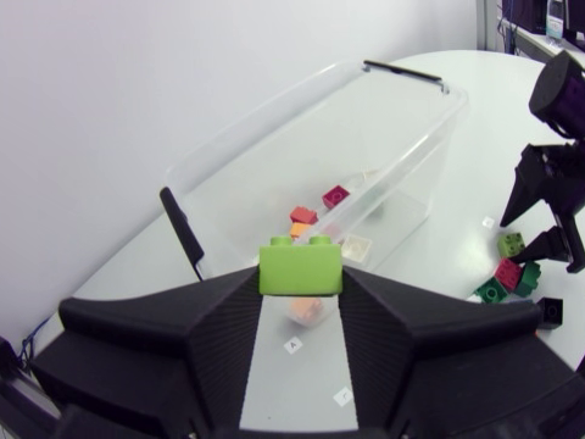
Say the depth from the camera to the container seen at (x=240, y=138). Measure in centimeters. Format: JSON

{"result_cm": 29.6}

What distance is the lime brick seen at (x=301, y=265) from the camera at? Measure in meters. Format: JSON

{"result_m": 0.101}

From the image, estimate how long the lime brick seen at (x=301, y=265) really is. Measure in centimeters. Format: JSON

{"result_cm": 3.2}

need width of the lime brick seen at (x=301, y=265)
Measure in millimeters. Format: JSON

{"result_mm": 20}

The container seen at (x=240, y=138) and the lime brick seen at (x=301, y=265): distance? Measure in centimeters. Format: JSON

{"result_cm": 22.5}

